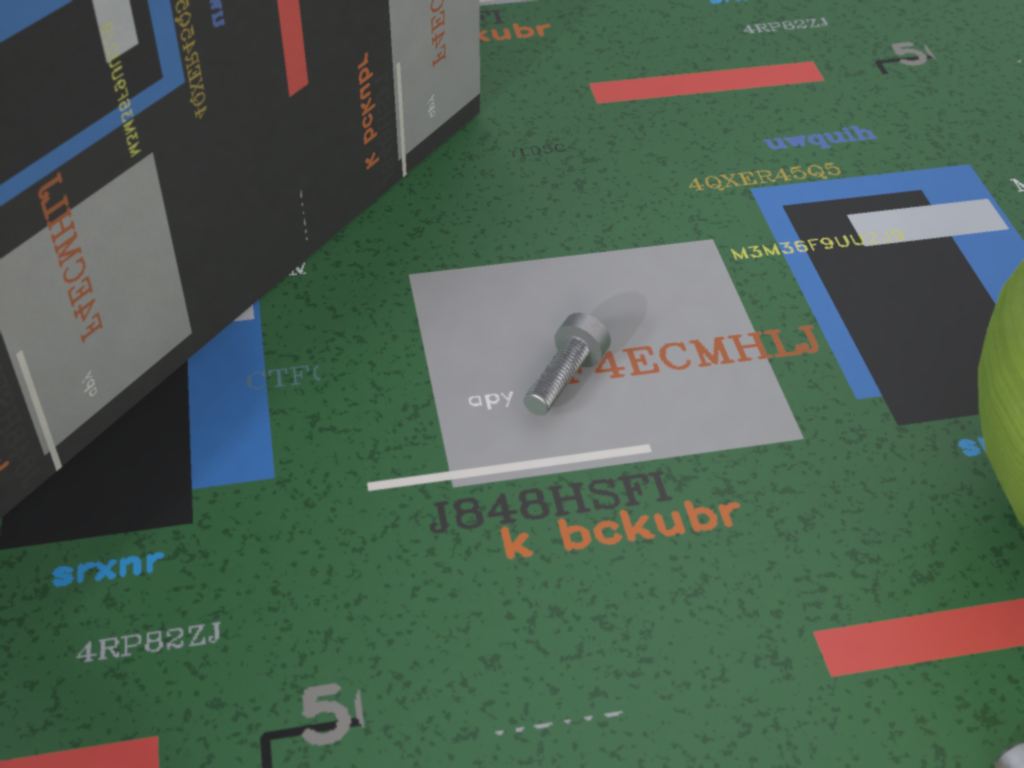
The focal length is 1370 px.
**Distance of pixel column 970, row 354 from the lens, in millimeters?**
Roughly 254 millimetres.

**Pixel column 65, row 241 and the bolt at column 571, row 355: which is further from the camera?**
My answer is the bolt at column 571, row 355.

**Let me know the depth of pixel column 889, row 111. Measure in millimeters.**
Depth: 309 millimetres.

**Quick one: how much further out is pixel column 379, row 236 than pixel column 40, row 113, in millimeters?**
81 millimetres behind.

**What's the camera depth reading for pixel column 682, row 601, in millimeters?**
Pixel column 682, row 601 sits about 214 millimetres away.

